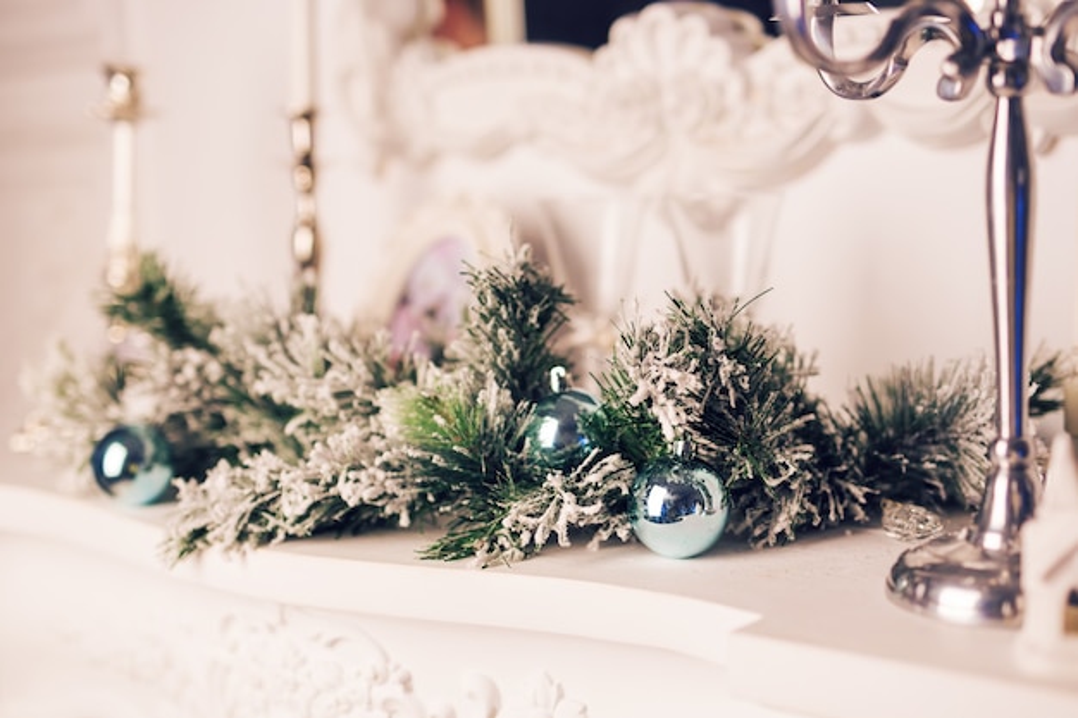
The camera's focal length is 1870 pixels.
Depth reading at the gold candle holder near (121, 174)? about 167.0 cm
Before I do anything, I need to know how wide the blue christmas ornament near (679, 507) is. about 5.9 cm
Guess the length of the fir branch near (720, 410). about 16.9 cm
What distance separates the evergreen garland near (474, 420) from the camera? about 113.3 cm
